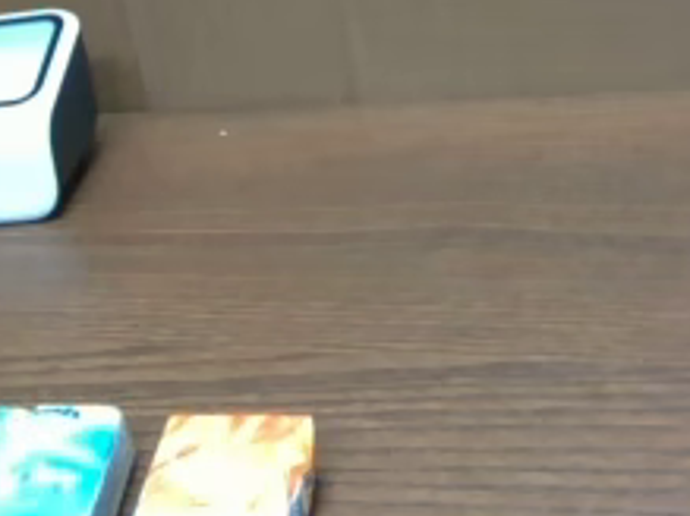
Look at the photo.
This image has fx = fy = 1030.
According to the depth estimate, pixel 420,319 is 44.7 cm from the camera.
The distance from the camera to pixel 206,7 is 64.4 cm.
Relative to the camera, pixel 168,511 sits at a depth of 32.7 cm.
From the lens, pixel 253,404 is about 41.1 cm away.
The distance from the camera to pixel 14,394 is 43.5 cm.
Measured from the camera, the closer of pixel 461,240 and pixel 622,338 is pixel 622,338.
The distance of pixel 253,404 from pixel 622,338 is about 14.7 cm.
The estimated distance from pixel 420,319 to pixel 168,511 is 15.8 cm.
